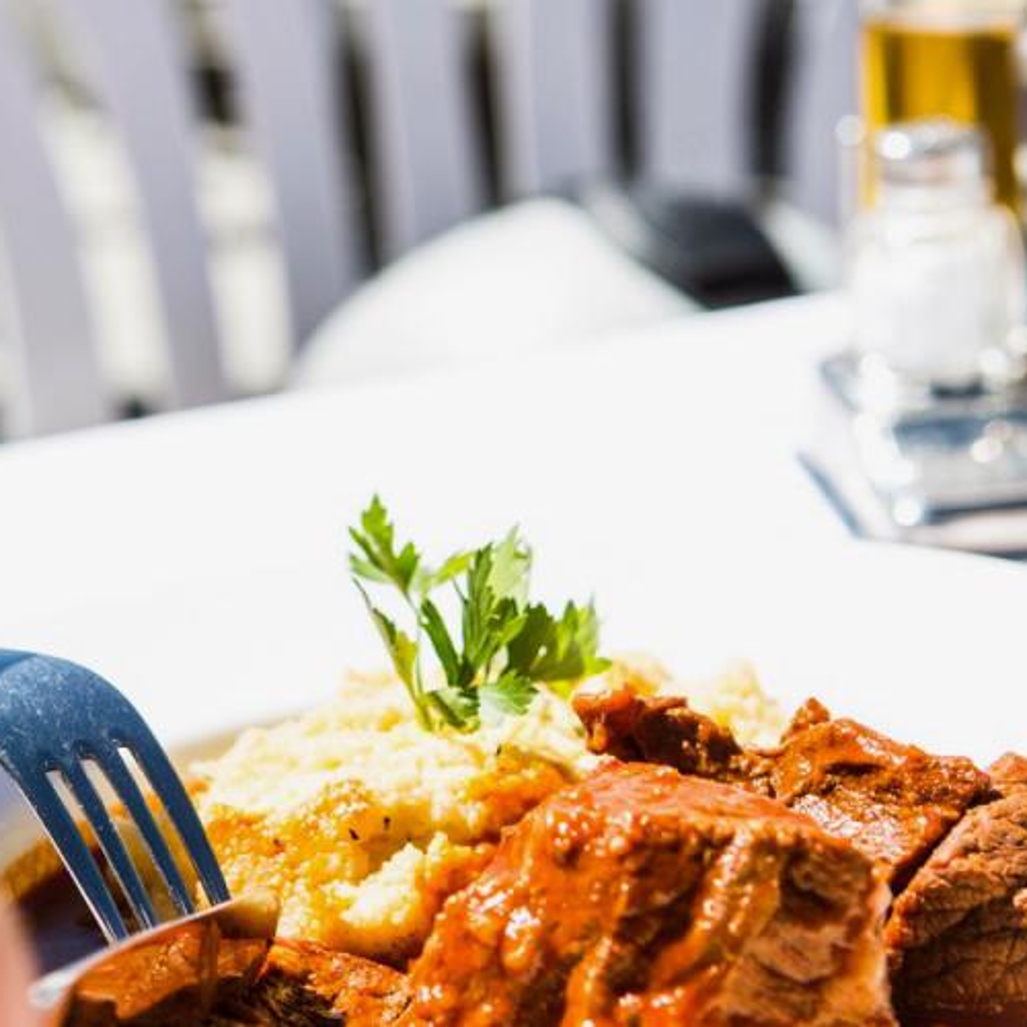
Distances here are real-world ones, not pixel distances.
Question: If I drew a straight line from pixel (481,797) to pixel (457,845), how long would it be? No need to be exact. Reply in plain English.
Answer: Around 10 millimeters.

Question: Which is further into the scene, the salt shaker or the green garnish? Reply in plain English.
Answer: The more distant is the salt shaker.

Question: From where this photo was taken, how far away is the fork at pixel (60,754)? No need to be exact. Reply in plain English.
Answer: About 536 millimeters.

Question: Identify whichever of pixel (481,797) and pixel (758,370) lies farther from the camera. Reply in plain English.
Answer: Pixel (758,370) is the farther one.

Question: distance from the salt shaker at pixel (935,272) to the green garnish at pixel (483,621)? No need to be exact. Reply in plain English.
Answer: My estimate is 204 millimeters.

